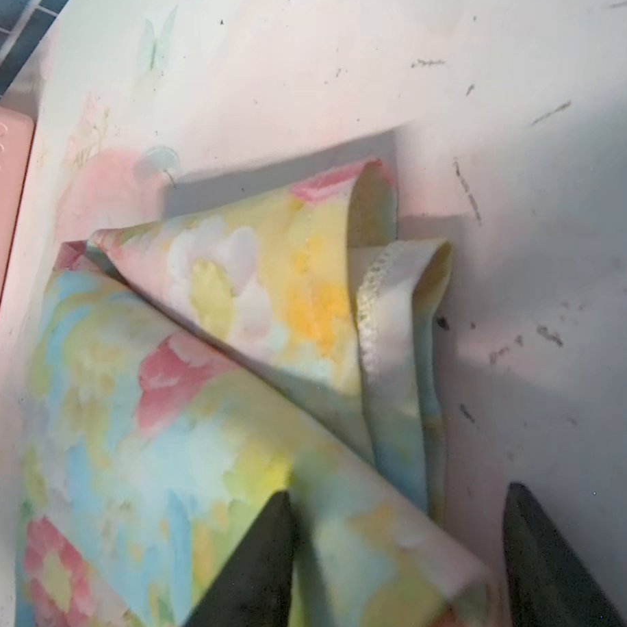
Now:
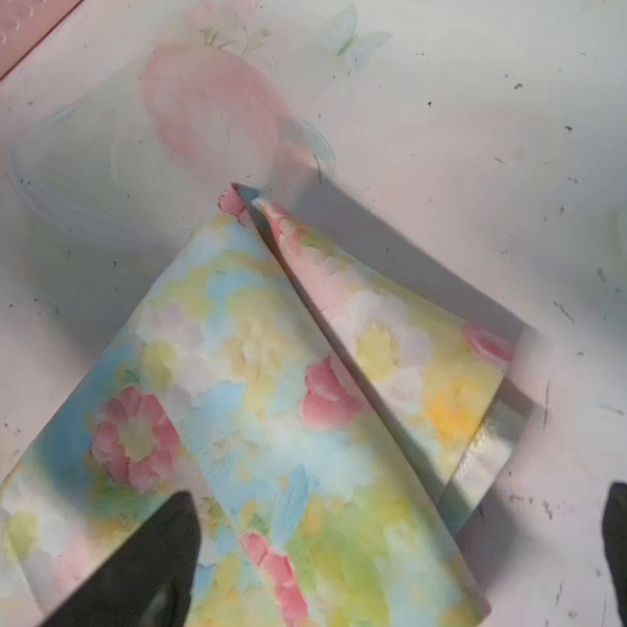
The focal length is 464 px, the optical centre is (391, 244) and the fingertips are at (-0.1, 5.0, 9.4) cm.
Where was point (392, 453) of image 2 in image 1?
[261, 405]
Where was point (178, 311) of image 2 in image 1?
[32, 401]
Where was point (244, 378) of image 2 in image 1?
[82, 429]
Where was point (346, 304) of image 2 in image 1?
[167, 268]
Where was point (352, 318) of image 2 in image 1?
[179, 278]
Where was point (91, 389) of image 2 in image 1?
[16, 551]
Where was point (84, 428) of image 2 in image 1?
[24, 599]
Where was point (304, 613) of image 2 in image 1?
out of view
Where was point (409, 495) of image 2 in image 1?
[286, 445]
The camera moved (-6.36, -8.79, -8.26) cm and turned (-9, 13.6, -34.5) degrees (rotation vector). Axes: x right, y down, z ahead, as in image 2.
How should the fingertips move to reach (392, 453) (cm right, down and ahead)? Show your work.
In image 1: (261, 405)
Lens distortion: small
Without the rotation = (261, 405) rotated by (9, -13.6, 34.5) degrees = (87, 201)
Parallax in x = 87 - 392 = -305 px
Pixels from centre = 87 - 391 = -304 px
Depth = (focal length * move right - pixels from centre * move ahead) / parallax = (464 * (-6.36) - (-304) * (-8.26)) / (-305) = (-2951.04 - 2511.04) / (-305) = -5462.08 / (-305) = 17.9 cm
Right of the camera: about 0.0 cm
Down from the camera: about 7.5 cm
Offset = (right, down, depth) - fingertips = (0.0, 7.5, 17.9) - (-0.1, 5.0, 9.4) = (0.1, 2.5, 8.5) cm
Would closing now pinch that exact spot? no
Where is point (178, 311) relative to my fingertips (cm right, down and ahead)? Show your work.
In image 1: (32, 401)
Lens distortion: small
Without the rotation = (32, 401) rotated by (9, -13.6, 34.5) degrees = (-195, 32)
Parallax in x = -195 - 178 = -373 px
Pixels from centre = -195 - 391 = -586 px
Depth = (focal length * move right - pixels from centre * move ahead) / parallax = (464 * (-6.36) - (-586) * (-8.26)) / (-373) = (-2951.04 - 4840.36) / (-373) = -7791.4 / (-373) = 20.9 cm
Right of the camera: about -9.6 cm
Down from the camera: about 2.8 cm
Offset = (right, down, depth) - fingertips = (-9.6, 2.8, 20.9) - (-0.1, 5.0, 9.4) = (-9.5, -2.2, 11.5) cm
Would closing now pinch that exact spot? no
